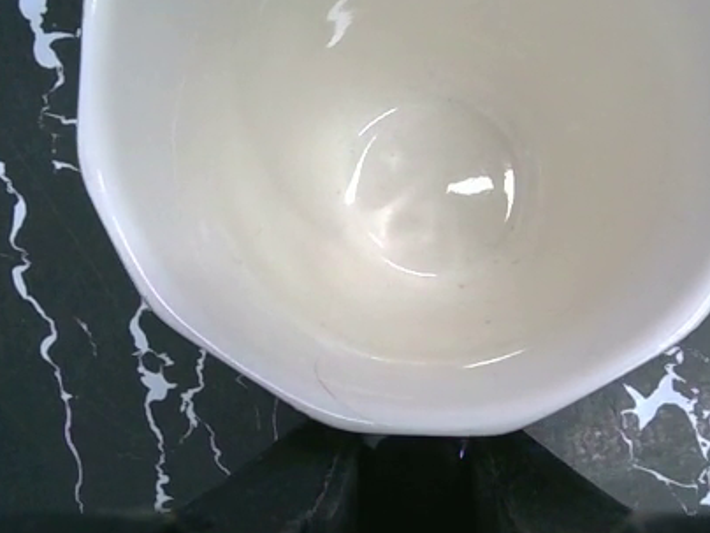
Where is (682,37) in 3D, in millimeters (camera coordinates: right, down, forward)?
(42, -29, 93)

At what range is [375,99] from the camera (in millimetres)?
131

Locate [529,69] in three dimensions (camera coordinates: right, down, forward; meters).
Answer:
(0.028, -0.031, 0.118)

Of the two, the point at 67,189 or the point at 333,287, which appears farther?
the point at 67,189

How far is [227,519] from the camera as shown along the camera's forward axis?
7.4 centimetres

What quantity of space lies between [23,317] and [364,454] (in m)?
0.17

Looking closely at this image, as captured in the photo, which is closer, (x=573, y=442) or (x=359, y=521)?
(x=359, y=521)

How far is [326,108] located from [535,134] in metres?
0.04

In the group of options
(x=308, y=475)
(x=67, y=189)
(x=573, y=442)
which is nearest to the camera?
(x=308, y=475)

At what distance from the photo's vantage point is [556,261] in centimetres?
11.1

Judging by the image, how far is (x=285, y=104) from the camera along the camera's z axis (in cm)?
12.1

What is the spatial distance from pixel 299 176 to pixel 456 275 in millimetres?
31

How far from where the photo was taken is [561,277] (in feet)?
0.35

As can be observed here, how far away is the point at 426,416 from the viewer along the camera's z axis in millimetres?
87

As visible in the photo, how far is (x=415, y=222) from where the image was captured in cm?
13.3

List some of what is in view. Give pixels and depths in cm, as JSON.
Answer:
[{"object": "cream-lined ceramic cup", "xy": [426, 139], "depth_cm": 13.3}]

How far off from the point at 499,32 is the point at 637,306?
52mm

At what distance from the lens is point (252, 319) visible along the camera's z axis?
101 mm
